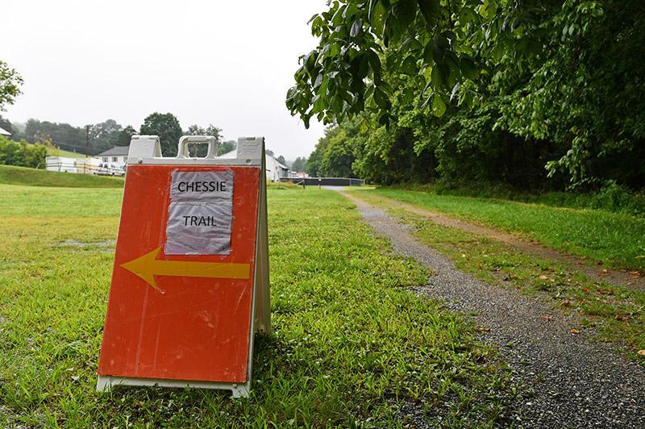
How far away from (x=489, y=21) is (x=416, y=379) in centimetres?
226

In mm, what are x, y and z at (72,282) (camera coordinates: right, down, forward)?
(-2723, 741, 4250)

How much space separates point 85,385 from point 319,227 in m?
6.73

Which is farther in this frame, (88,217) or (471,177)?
(471,177)

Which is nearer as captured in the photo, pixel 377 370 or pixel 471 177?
pixel 377 370

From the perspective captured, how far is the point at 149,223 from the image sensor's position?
230 cm

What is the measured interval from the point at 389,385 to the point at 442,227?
722 centimetres

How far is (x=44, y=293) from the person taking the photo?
12.7 feet

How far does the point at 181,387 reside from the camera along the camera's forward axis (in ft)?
6.98

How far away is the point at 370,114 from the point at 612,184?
1183 centimetres

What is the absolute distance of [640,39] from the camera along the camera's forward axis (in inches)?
265

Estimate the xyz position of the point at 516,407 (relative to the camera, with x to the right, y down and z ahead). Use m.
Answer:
(1.00, 0.99, 2.01)

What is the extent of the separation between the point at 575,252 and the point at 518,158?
13.5m

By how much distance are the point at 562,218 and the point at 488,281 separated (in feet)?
21.0

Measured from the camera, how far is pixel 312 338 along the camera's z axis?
9.25ft

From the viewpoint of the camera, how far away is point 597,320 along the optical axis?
3.24 m

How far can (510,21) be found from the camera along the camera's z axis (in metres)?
2.21

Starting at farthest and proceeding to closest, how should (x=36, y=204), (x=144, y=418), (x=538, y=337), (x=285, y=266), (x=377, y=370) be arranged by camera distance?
1. (x=36, y=204)
2. (x=285, y=266)
3. (x=538, y=337)
4. (x=377, y=370)
5. (x=144, y=418)

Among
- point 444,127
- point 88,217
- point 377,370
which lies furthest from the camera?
point 444,127

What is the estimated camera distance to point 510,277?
15.1 feet

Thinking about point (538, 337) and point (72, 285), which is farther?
point (72, 285)

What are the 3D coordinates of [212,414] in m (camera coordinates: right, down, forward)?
(-0.55, 0.99, 1.94)

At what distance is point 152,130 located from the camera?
215 feet
